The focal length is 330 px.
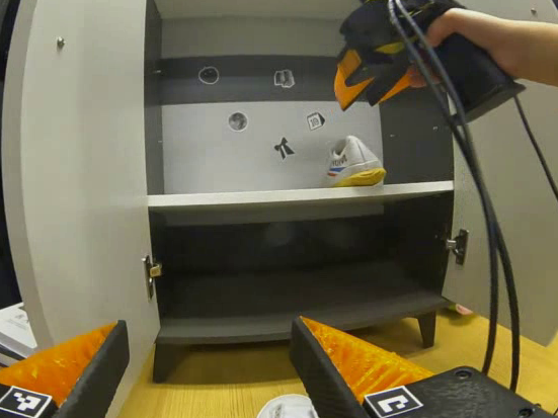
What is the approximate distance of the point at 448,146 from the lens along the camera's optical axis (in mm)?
469

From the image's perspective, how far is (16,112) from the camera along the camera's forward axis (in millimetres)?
117

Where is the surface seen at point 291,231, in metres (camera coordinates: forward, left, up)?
(0.684, -0.027, -0.054)

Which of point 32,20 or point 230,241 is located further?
point 230,241

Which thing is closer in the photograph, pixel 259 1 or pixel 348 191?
pixel 348 191

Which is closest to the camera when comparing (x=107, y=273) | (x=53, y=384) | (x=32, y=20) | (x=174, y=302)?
(x=53, y=384)

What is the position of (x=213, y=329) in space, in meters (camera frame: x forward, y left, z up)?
(0.409, 0.083, -0.189)

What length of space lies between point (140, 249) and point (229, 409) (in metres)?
0.295

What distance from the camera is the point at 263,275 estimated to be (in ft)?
2.040

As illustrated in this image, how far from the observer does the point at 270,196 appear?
15.41 inches

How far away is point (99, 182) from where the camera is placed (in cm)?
23.3

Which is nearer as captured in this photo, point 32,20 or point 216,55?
point 32,20

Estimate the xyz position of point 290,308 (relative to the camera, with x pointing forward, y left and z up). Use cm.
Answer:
(48.2, -2.2, -17.4)

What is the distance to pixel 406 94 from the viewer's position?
0.571 m

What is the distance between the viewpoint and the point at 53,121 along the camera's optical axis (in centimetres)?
15.4

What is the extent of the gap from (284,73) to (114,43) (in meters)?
0.446

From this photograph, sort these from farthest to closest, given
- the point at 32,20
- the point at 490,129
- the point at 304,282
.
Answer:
1. the point at 304,282
2. the point at 490,129
3. the point at 32,20

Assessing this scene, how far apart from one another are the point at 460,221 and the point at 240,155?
44.2 cm

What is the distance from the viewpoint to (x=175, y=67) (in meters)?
0.587

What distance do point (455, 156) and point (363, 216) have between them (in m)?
0.297

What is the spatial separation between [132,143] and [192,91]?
1.101 feet

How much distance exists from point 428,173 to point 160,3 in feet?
2.094

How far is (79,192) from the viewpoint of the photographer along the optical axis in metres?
0.195
